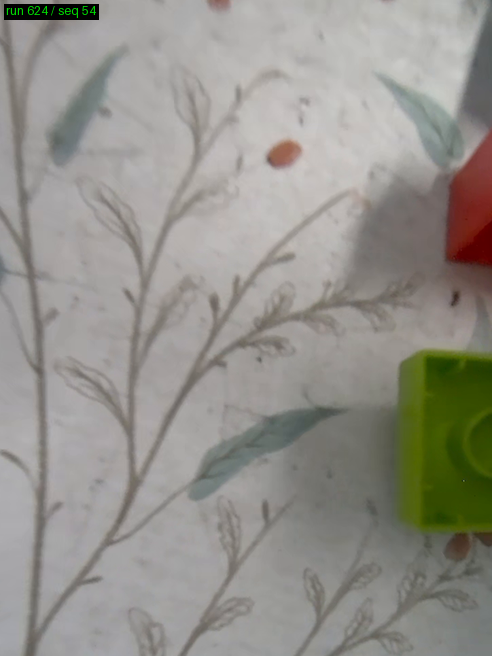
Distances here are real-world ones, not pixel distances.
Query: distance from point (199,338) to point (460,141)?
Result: About 7.5 centimetres.
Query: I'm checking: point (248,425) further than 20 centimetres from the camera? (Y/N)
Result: N.
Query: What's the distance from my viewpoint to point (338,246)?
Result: About 10.9 centimetres.
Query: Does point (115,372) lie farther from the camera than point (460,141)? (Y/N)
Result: N.
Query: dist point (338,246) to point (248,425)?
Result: About 4.4 centimetres.
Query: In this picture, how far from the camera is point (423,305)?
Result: About 10.5 centimetres.
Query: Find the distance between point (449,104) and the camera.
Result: About 12.2 centimetres.
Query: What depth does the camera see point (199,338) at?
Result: About 10.0 centimetres.
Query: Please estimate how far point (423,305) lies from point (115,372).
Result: About 6.5 centimetres.
